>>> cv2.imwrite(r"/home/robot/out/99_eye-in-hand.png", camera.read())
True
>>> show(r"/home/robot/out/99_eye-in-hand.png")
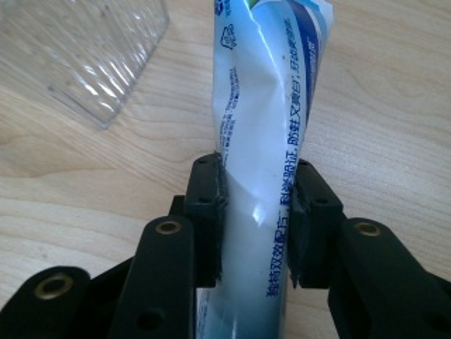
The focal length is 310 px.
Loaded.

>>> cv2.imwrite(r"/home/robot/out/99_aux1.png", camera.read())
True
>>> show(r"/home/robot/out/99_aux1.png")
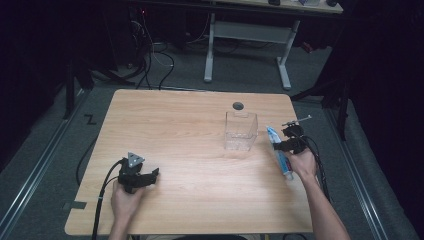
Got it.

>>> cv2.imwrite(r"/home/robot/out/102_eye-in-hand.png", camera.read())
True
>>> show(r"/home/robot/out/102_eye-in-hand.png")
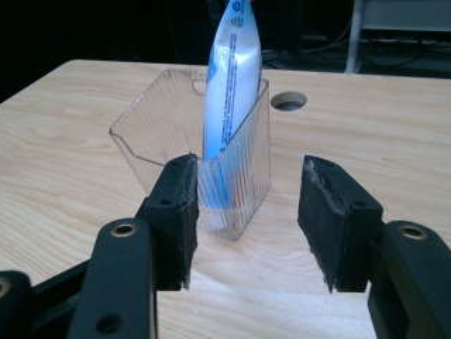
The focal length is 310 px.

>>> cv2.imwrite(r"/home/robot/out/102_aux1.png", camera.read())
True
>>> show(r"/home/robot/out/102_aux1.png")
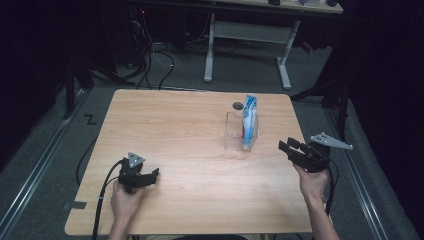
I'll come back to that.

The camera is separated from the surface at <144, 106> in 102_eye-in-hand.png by twenty-eight centimetres.
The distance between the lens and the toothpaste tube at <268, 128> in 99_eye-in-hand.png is eight centimetres.
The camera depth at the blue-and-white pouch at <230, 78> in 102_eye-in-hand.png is twenty-three centimetres.
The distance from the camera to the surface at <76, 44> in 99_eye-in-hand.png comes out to eleven centimetres.
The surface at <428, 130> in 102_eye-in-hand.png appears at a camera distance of thirty-three centimetres.
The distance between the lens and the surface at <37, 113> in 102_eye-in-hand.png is fifty-four centimetres.
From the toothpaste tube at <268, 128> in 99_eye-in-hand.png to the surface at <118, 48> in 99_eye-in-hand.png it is ten centimetres.
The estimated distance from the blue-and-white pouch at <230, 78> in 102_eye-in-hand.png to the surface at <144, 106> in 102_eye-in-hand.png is nine centimetres.
